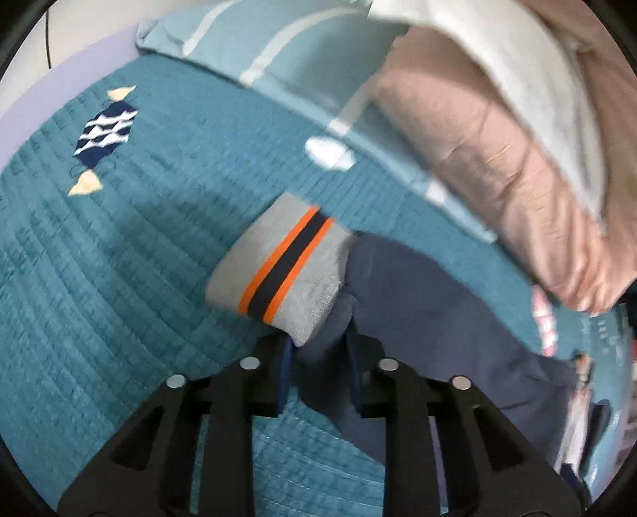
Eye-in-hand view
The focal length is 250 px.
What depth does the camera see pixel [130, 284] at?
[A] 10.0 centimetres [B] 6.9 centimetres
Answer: A
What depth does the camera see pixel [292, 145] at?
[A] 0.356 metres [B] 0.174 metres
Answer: B
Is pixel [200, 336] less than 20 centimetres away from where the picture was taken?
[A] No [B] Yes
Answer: B
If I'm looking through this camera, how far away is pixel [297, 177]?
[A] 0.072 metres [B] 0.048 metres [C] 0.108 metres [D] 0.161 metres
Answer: D
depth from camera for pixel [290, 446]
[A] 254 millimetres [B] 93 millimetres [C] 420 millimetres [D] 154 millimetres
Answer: B
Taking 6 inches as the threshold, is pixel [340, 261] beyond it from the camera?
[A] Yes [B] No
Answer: B
